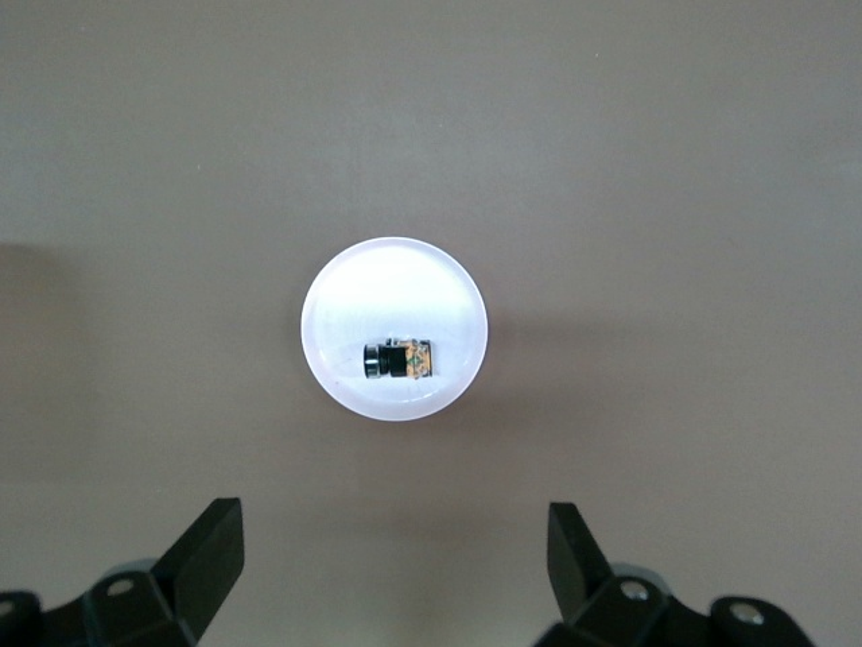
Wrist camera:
Q: Along the line the hand is pointing, how far ahead of the fingertips does the white plate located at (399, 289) lie?
A: approx. 36.7 cm
Q: Is the white plate left or right of the gripper, and by how much?
A: left 2.1 cm
